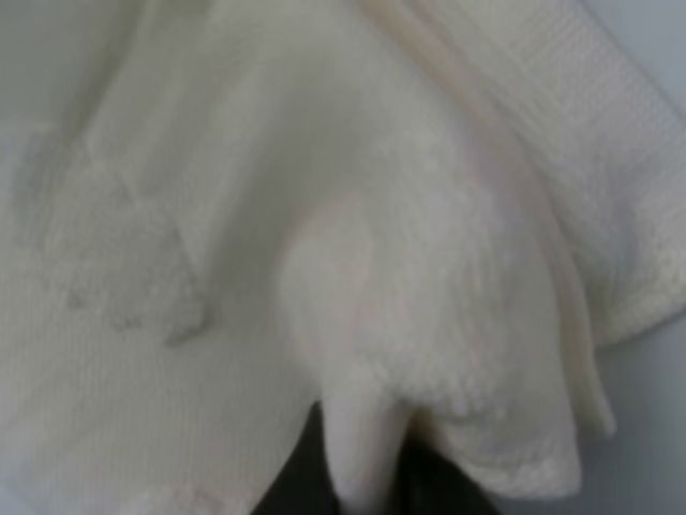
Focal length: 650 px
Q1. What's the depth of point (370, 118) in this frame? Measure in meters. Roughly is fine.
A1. Approx. 0.10 meters

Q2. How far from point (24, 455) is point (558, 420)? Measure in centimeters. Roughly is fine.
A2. Approx. 10 centimeters

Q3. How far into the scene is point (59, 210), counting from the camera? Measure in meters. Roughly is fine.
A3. Approx. 0.12 meters

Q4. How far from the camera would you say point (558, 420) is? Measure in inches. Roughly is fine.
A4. Approx. 4 inches

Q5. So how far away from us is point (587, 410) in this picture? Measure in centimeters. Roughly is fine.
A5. Approx. 11 centimeters

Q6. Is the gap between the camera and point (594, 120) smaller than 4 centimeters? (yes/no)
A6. No

